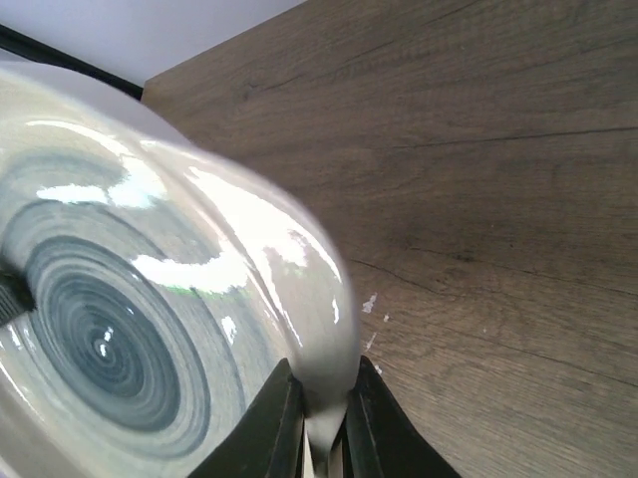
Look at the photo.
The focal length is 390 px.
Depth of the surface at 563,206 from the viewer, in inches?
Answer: Approximately 8.0 in.
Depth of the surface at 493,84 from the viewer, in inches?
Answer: Approximately 9.5 in.
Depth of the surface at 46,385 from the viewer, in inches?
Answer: Approximately 6.6 in.
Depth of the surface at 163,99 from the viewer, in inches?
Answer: Approximately 25.5 in.
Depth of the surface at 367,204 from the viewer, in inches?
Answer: Approximately 11.7 in.
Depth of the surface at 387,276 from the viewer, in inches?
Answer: Approximately 10.7 in.
